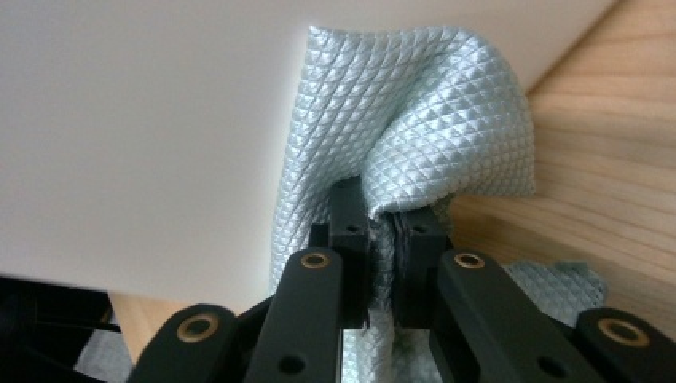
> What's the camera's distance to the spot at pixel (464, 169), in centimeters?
8.6
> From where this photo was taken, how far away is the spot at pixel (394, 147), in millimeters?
88
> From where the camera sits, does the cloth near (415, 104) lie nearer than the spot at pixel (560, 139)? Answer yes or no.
yes
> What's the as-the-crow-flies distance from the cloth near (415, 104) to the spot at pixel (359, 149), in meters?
0.018
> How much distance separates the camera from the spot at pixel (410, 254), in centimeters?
7.7
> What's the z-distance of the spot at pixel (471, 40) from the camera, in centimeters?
8.0
